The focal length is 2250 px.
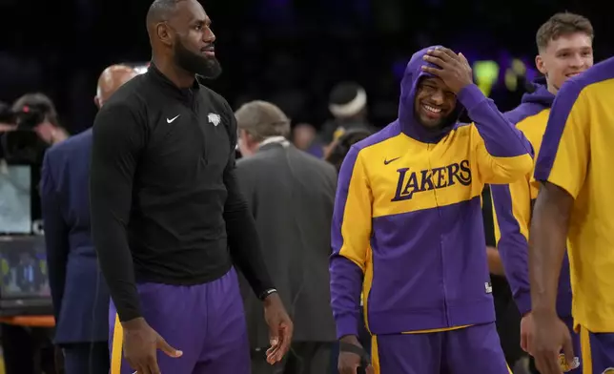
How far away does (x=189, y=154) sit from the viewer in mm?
6316

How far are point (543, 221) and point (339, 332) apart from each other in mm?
2104

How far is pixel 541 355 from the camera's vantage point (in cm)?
468

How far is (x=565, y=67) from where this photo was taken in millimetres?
7910

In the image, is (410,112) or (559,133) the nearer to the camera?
(559,133)

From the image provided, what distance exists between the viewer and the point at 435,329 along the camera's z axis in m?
6.65

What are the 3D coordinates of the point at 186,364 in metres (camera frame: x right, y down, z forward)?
(-0.33, 0.49, 6.23)

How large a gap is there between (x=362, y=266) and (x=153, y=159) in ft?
3.34

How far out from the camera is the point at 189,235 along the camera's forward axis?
6.31 metres

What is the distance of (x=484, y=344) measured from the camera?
6.61 m

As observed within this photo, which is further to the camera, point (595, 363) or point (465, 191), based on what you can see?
point (465, 191)

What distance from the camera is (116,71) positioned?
355 inches

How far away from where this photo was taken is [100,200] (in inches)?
238

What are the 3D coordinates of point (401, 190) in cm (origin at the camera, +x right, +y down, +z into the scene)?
(28, 1, 676)

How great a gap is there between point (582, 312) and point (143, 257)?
1.67m

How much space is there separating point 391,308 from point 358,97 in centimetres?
874

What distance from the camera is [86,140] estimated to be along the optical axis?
9.08 meters

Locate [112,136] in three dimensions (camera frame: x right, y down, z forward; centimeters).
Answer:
(-52, -13, 605)

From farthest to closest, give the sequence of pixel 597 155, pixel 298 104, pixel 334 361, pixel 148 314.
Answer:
pixel 298 104 > pixel 334 361 > pixel 148 314 > pixel 597 155

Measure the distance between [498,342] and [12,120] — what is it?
563 cm

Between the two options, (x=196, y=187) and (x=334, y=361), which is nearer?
(x=196, y=187)

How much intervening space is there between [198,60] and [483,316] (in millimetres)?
1146

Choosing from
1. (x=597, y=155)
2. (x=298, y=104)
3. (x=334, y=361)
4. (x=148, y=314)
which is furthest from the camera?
(x=298, y=104)
